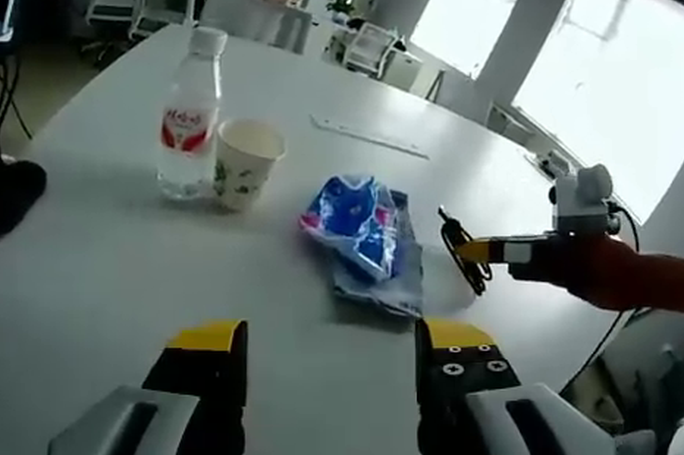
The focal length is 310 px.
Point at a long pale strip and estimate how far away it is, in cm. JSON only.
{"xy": [367, 135], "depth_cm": 65.1}
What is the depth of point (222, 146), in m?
0.279
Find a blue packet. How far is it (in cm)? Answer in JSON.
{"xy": [360, 222], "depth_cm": 33.4}
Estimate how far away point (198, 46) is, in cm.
22.5
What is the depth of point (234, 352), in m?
0.084
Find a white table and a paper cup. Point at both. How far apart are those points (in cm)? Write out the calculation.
White table: at (88, 278), depth ~ 18.6 cm
Paper cup: at (247, 160), depth ~ 28.0 cm
Gap across the image ~ 15.4 cm
Depth gap = 28.0 - 18.6 = 9.4 cm
Distance = sqrt(gap across the image**2 + depth gap**2) = sqrt(15.4**2 + 9.4**2) = 18.0 cm
